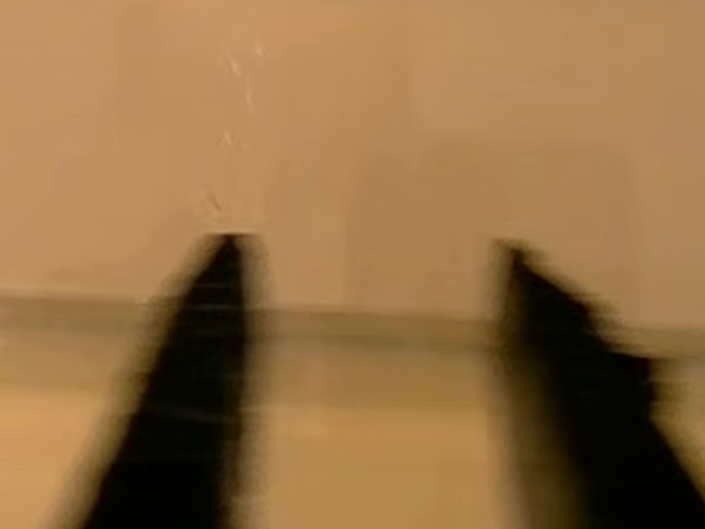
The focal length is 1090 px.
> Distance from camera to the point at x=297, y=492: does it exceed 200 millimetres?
yes
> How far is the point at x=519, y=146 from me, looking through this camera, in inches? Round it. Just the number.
10
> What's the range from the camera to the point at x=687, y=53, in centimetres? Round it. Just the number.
27
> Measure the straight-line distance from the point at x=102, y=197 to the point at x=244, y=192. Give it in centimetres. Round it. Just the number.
3
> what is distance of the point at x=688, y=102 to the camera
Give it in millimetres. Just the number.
264
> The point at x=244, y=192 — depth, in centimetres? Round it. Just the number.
24
